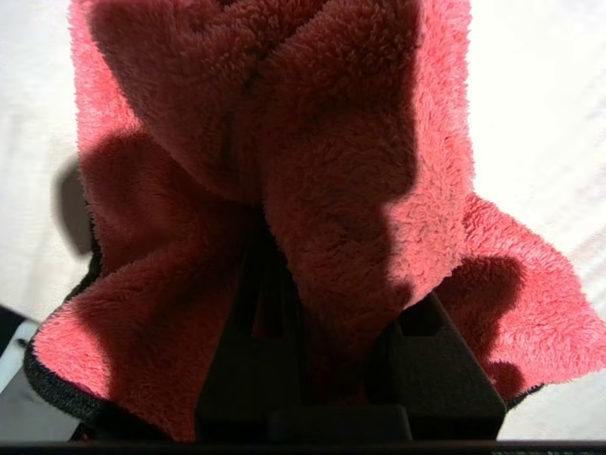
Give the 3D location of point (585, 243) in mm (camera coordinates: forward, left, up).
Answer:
(144, -99, -6)

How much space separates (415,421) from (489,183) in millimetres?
92

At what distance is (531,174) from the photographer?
5.27 inches

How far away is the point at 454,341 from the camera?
84 millimetres

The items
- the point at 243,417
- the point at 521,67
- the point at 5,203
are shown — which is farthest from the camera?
the point at 5,203

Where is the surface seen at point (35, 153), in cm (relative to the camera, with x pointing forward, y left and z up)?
(14.4, 9.7, 2.7)

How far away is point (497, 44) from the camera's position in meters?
0.117

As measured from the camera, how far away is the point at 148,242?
0.376 ft

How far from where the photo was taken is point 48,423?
0.229 metres

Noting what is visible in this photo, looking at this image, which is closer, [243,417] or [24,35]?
[243,417]

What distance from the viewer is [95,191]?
4.55 inches

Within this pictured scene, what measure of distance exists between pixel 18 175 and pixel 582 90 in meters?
0.193

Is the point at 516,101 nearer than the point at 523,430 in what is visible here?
Yes

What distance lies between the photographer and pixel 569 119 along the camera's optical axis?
0.416 feet

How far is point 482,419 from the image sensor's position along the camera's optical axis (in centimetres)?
6.9

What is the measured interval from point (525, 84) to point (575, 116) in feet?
0.066

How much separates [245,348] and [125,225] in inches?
2.36
